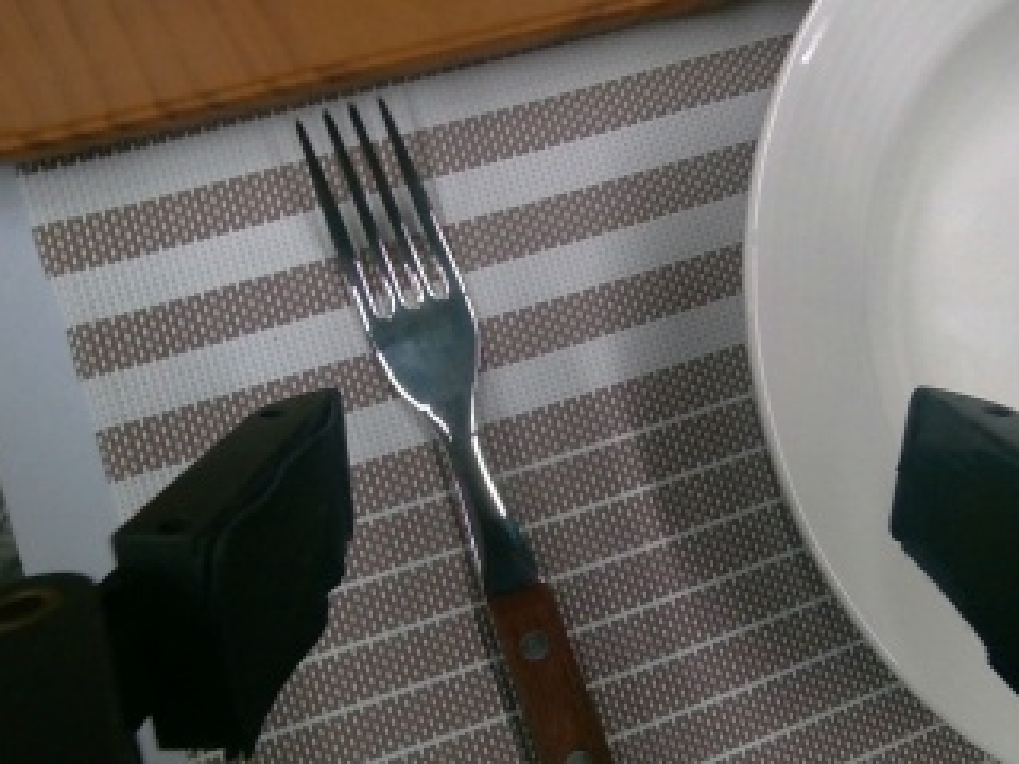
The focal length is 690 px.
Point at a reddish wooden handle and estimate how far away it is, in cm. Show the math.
Location: (577, 730)
Endpoints: (521, 690), (578, 669)
Size in pixels = sqrt((578 - 521)^2 + (690 - 669)^2) = 61 px
Actual size ≈ 1.3 cm
Depth = focal length * actual size / size in pixels = 690 * 1.3 / 61 = 14.7 cm
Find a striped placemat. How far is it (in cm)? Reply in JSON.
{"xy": [581, 138], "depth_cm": 16.1}
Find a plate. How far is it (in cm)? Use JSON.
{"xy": [995, 214], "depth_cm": 16.5}
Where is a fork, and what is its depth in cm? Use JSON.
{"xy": [402, 278], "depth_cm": 15.4}
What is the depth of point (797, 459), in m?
0.128
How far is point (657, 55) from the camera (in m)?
0.163
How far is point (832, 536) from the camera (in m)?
0.128
